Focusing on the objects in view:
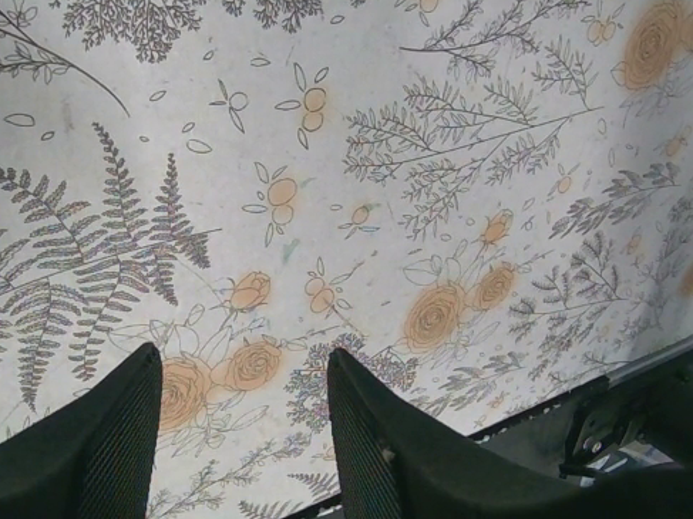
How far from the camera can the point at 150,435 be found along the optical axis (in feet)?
0.388

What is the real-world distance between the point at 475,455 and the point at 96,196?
6.16 inches

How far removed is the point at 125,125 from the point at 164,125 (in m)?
0.013

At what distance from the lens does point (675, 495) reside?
36 mm

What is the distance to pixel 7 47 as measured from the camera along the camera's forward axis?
0.162m

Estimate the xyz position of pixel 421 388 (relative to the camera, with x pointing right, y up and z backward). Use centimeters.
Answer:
(4.1, -7.3, -35.4)

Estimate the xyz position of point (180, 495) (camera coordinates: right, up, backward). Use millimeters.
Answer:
(-80, -113, -281)

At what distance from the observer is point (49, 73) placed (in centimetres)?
17.1

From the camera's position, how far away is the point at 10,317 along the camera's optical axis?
0.641 ft

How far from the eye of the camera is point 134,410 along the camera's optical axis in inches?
4.01

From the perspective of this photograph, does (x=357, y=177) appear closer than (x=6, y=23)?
No

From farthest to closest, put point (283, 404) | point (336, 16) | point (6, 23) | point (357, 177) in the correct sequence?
point (283, 404) → point (357, 177) → point (336, 16) → point (6, 23)

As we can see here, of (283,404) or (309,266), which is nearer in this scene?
(309,266)

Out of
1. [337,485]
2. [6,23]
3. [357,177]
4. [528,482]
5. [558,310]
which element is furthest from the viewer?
[558,310]

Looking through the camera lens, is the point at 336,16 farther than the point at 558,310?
No

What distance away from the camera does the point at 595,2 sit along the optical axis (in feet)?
0.963

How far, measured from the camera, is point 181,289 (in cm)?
23.1

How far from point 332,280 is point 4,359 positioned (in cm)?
13.9

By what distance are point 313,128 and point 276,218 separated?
1.47 inches

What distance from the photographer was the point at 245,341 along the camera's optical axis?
0.860ft

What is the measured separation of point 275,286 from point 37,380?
0.101 meters

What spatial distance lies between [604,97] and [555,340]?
15.8 cm

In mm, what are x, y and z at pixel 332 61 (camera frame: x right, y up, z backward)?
(-6, 72, -227)
